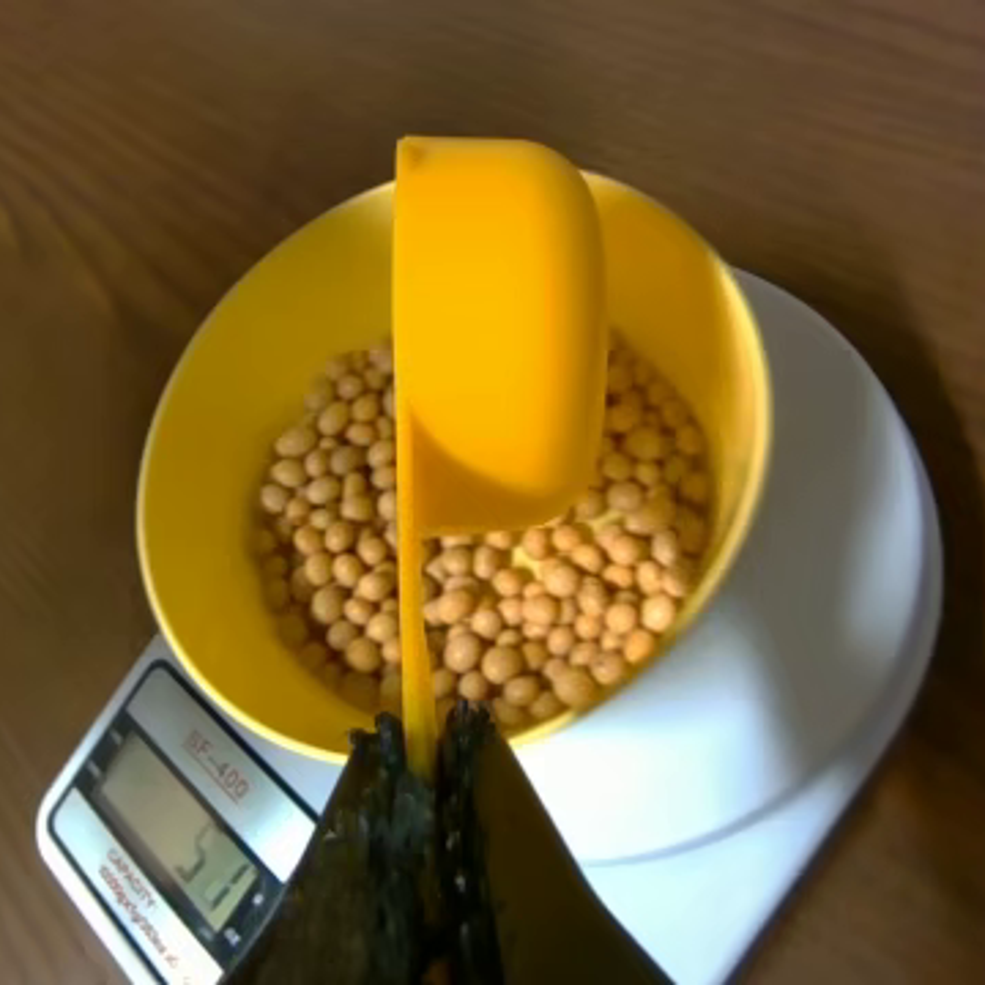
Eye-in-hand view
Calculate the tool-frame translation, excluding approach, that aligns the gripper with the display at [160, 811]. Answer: Move 6.1 cm left and 9.4 cm down.
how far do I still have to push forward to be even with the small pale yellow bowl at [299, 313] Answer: About 12.5 cm, forward only.
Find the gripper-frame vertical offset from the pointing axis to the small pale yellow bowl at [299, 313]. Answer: Shift 2.4 cm up.
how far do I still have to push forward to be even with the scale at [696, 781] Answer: About 5.6 cm, forward only.
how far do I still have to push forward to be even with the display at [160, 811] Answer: About 9.5 cm, forward only.
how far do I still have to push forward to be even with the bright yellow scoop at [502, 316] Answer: About 4.5 cm, forward only.
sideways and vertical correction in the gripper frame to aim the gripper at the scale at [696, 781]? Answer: Move 5.4 cm right and 4.7 cm down.
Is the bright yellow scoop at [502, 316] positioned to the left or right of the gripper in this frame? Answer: I'd say right.
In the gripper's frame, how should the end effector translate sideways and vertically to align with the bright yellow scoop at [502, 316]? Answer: Move 1.3 cm right and 4.3 cm up.
